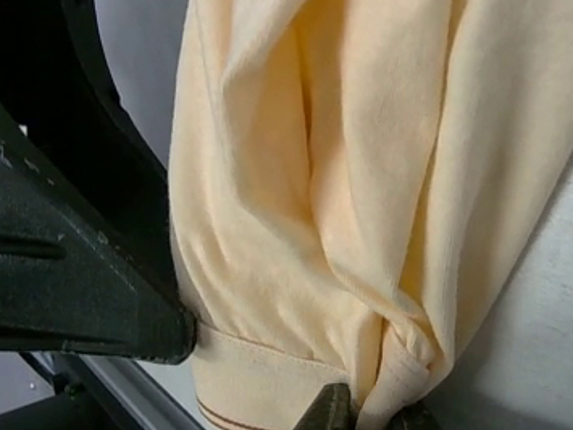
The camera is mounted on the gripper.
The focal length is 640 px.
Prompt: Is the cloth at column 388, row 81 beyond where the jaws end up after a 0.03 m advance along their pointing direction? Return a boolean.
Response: false

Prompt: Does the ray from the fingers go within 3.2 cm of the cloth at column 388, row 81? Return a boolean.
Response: false

